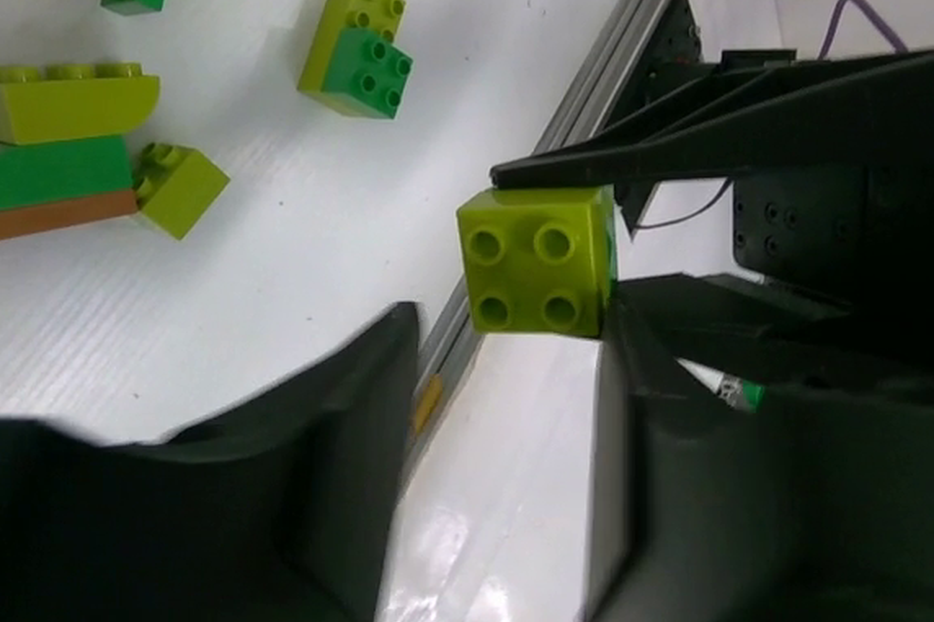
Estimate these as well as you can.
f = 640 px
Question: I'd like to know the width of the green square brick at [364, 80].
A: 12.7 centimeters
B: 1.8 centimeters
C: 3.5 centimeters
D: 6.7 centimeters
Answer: C

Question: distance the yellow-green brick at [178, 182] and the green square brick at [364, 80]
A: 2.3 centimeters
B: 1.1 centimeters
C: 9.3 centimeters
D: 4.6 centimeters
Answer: C

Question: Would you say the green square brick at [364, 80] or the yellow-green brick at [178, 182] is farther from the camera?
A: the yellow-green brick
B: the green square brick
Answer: B

